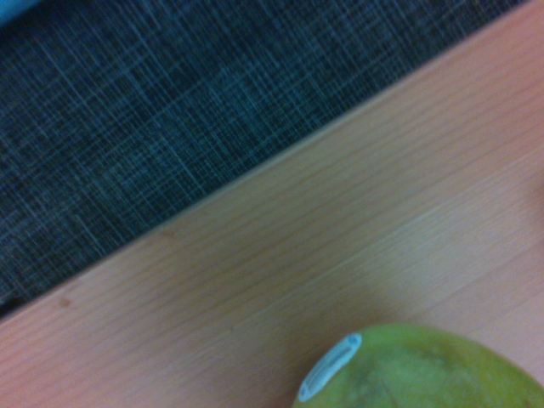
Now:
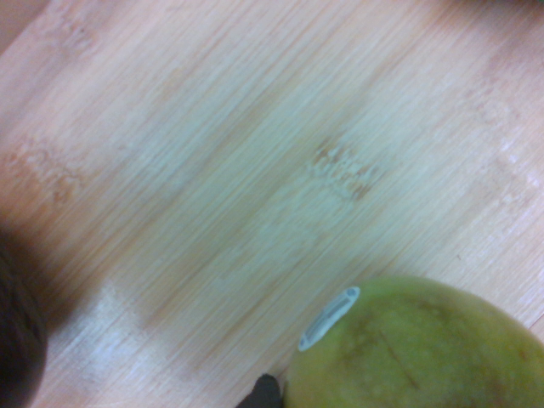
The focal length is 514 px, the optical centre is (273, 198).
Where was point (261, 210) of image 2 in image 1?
out of view
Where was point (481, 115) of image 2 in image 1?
out of view
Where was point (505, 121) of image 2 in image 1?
out of view
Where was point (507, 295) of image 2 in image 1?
out of view
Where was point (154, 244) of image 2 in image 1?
out of view
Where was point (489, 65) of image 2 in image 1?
out of view
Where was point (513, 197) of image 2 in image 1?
out of view
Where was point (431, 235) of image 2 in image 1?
out of view
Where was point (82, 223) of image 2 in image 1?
out of view
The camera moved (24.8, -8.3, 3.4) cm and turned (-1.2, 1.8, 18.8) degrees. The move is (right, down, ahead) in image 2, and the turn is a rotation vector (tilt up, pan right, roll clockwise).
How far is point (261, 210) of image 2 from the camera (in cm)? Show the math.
Same point in image 1: out of view, so can't triangulate
Depth by eye ≈ 14.7 cm
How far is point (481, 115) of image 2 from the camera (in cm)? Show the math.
Same point in image 1: out of view, so can't triangulate
Depth by eye ≈ 15.3 cm
